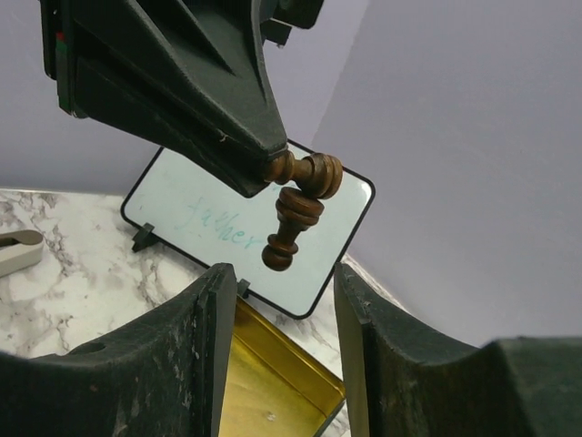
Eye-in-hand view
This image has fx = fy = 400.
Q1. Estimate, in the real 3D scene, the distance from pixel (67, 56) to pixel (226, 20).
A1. 59 millimeters.

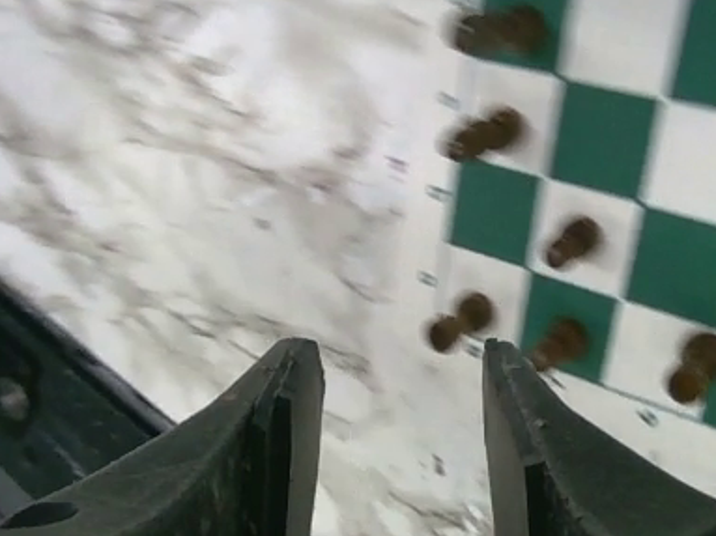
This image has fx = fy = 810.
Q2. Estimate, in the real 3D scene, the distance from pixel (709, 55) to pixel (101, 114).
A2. 304 millimeters.

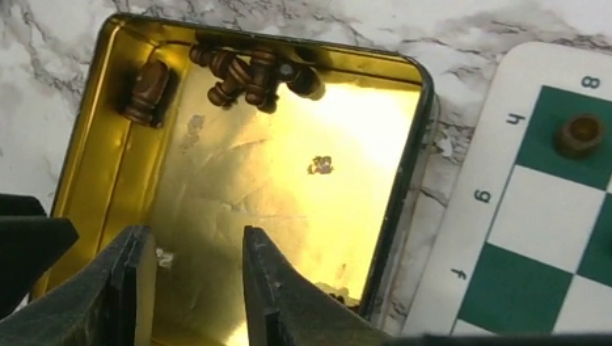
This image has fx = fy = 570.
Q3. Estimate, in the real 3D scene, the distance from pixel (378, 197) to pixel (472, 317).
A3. 69 millimeters.

